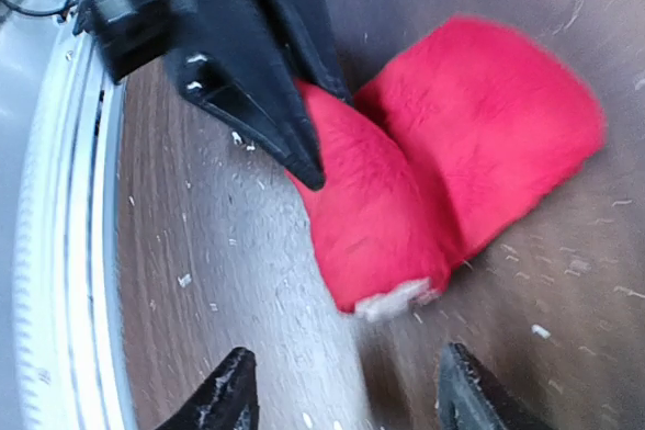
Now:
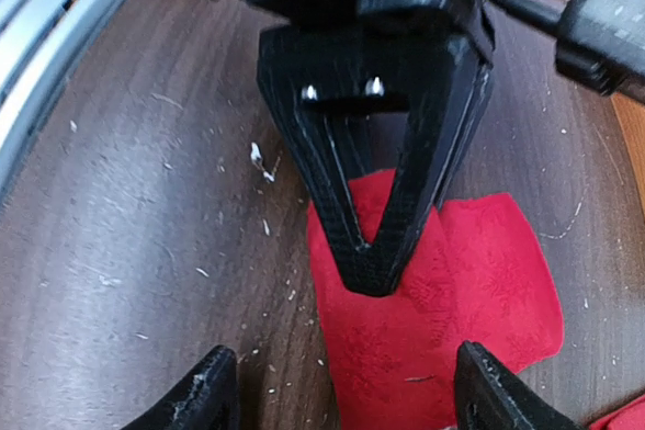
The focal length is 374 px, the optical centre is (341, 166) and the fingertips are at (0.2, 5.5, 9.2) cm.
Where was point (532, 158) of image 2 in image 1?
out of view
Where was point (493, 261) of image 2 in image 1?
[467, 87]
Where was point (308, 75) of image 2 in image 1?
[182, 76]
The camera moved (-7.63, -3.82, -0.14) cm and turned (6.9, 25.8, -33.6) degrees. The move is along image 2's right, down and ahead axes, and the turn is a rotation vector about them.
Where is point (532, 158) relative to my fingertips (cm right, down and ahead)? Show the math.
Match in image 1: out of view, so can't triangulate
Estimated depth ≈ 20.5 cm
Right of the camera ≈ 11.5 cm
Down from the camera ≈ -0.5 cm
Offset = (right, down, depth) - fingertips = (11.5, -0.5, 20.5) - (0.2, 5.5, 9.2) = (11.3, -6.0, 11.3) cm
Would closing now pinch that exact spot? no
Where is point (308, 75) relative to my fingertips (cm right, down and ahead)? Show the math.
Match in image 1: (182, 76)
Lens distortion: significant, but it mostly cancels in the depth
Without the rotation = (182, 76) rotated by (-6.9, -25.8, 33.6) degrees = (42, -48)
Parallax in x = 42 - 308 = -266 px
Pixels from centre = 42 - 341 = -299 px
Depth = (focal length × move right - pixels from centre × move ahead) / parallax = (374 × (-7.63) - (-299) × (-0.14)) / (-266) = (-2853.62 - 41.86) / (-266) = -2895.48 / (-266) = 10.9 cm
Right of the camera = (x - centre x) × depth / focal length = (308 - 341) × 10.9 / 374 = -1.0 cm
Down from the camera = (y - centre y) × depth / focal length = (75 - 166) × 10.9 / 374 = -2.7 cm
Offset = (right, down, depth) - fingertips = (-1.0, -2.7, 10.9) - (0.2, 5.5, 9.2) = (-1.2, -8.2, 1.7) cm
Would closing now pinch that exact spot? no
